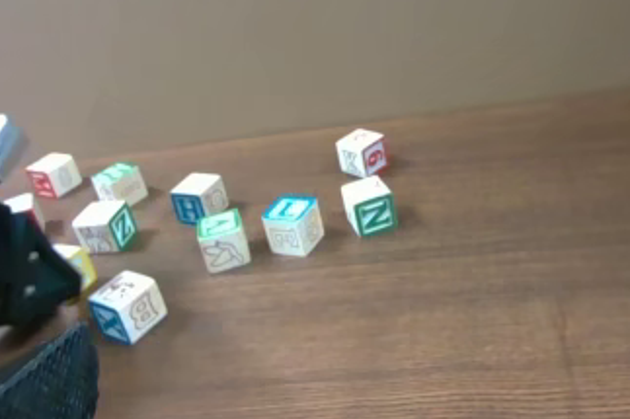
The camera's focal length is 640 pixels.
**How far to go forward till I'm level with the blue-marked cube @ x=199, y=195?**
35.4 centimetres

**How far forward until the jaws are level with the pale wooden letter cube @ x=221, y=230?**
29.9 centimetres

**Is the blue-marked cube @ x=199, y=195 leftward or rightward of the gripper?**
left

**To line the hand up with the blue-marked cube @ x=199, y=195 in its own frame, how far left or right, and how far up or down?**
left: 16.1 centimetres and down: 17.8 centimetres

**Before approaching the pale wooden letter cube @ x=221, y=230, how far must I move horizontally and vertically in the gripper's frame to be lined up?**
left: 12.9 centimetres and down: 17.4 centimetres

